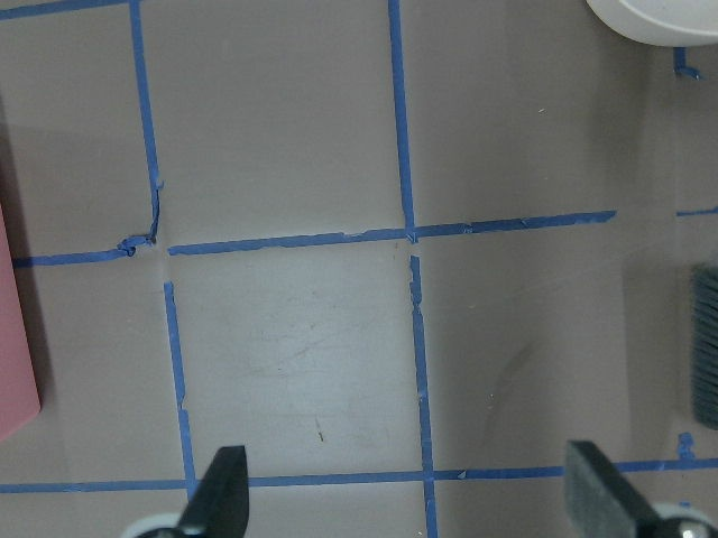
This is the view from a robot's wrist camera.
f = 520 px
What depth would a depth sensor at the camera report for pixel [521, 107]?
18.3 in
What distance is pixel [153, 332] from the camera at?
20.3 in
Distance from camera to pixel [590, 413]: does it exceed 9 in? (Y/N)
Y
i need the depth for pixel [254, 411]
20.3 in
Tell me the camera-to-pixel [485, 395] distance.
19.5 in
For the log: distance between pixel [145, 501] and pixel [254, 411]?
6.1 in
